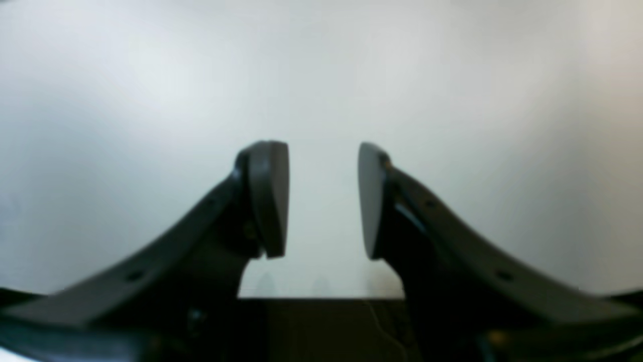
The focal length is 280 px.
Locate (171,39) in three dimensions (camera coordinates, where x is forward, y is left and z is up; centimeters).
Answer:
(21.2, 11.7, 11.0)

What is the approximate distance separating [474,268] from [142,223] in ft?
0.697

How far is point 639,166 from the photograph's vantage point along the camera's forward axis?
9.93 inches

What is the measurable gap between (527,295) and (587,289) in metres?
0.274

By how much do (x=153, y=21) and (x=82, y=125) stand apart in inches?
3.77

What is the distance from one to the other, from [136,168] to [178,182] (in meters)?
0.031

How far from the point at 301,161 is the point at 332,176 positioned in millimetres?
26

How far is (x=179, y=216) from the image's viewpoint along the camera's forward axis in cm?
19.9

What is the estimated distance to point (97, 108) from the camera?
0.201 m

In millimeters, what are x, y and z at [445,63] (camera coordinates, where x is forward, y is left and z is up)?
(239, -107, 102)

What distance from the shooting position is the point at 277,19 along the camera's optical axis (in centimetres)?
22.4

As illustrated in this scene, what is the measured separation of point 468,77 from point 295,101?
0.154 metres

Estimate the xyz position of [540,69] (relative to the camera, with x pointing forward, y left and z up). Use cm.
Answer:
(25.0, -20.0, 10.3)

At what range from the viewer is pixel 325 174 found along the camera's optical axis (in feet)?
0.708

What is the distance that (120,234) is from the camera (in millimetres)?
194

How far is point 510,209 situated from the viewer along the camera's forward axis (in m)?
0.231

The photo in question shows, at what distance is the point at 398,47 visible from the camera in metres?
0.235

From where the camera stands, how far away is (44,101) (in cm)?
19.7
